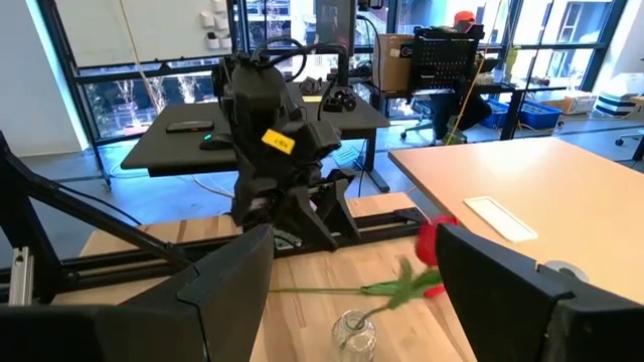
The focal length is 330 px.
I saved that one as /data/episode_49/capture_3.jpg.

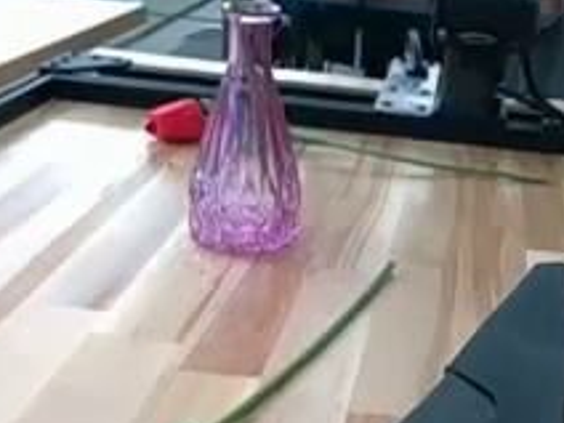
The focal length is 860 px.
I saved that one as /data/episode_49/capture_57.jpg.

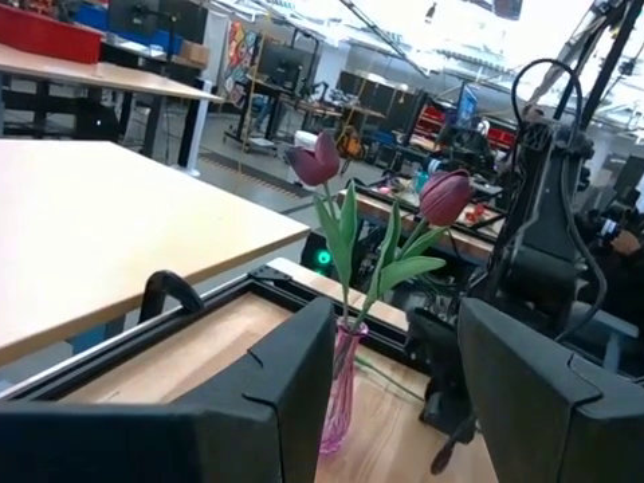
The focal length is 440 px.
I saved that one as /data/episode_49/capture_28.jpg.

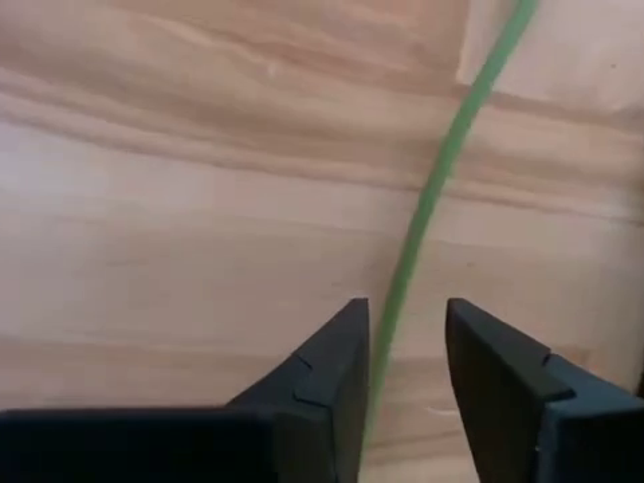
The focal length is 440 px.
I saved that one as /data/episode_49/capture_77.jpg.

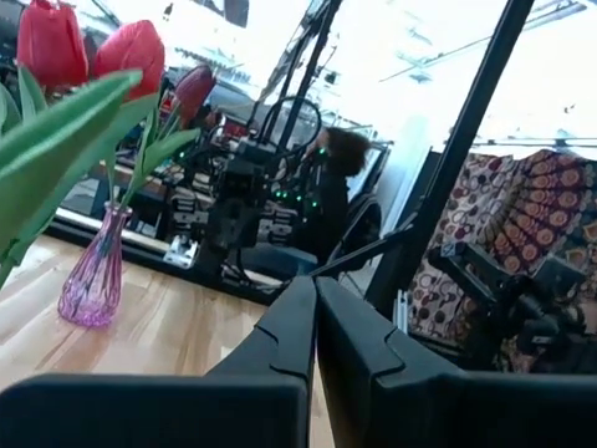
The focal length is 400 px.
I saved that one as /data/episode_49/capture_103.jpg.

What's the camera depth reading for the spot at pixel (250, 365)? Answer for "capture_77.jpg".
approximately 0.13 m
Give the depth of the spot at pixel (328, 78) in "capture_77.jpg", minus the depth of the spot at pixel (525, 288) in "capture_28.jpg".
-0.29 m
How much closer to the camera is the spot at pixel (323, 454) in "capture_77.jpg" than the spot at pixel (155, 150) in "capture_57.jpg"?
0.66 m
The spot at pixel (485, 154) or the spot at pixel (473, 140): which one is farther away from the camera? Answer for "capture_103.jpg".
the spot at pixel (485, 154)
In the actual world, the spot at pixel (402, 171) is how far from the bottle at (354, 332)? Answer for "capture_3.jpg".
approximately 0.73 m
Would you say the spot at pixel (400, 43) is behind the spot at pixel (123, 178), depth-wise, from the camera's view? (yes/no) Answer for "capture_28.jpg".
yes
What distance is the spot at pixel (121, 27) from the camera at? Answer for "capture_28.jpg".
approximately 3.95 m
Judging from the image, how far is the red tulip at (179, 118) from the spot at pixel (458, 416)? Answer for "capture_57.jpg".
approximately 0.68 m
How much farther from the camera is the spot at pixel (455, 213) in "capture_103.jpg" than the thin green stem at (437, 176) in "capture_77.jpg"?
3.44 m
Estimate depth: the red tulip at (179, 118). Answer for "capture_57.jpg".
approximately 0.73 m
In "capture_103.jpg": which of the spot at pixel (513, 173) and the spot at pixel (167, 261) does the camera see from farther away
the spot at pixel (513, 173)
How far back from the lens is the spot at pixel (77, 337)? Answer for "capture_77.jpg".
approximately 0.13 m
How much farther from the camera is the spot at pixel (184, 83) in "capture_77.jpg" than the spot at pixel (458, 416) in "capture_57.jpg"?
0.05 m
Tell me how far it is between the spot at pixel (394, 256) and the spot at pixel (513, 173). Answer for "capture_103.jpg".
approximately 2.57 m
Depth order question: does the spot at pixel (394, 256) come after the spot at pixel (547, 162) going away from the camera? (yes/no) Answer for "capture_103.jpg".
no
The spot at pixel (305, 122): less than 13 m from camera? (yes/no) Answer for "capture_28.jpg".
yes
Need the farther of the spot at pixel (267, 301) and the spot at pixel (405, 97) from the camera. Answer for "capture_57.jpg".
the spot at pixel (405, 97)
